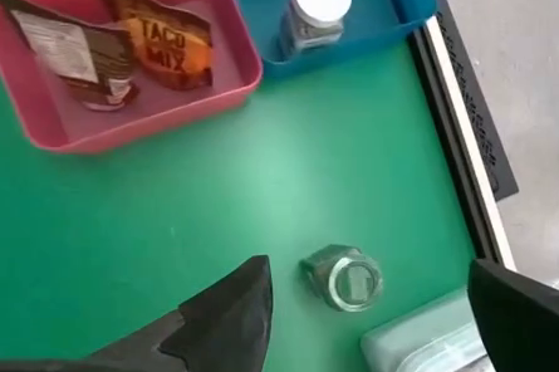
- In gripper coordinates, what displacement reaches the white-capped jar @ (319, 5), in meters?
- Left 0.026 meters; up 0.090 meters; forward 0.253 meters
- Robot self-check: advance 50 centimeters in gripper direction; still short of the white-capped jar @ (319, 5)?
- No
